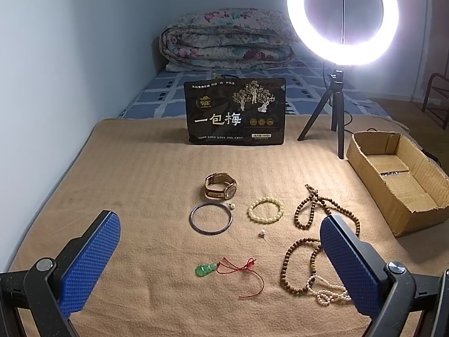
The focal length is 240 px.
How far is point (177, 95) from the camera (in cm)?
94.3
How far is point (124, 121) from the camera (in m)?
0.691
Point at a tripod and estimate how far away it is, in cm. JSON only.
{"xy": [335, 90], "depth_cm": 50.8}
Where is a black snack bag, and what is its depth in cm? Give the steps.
Pixel: (226, 111)
Endpoints: (186, 112), (285, 111)
Span in the image = √((285 - 186)² + (112 - 111)²) = 99 px
Physical span ≈ 23.3 cm
Distance from the camera = focal length × physical span / span in the image = 240 × 23.3 / 99 = 56.5 cm
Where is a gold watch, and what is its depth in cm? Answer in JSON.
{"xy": [228, 191], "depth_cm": 42.8}
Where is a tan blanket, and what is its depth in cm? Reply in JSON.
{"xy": [154, 323], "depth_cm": 23.7}
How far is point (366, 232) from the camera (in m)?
0.334
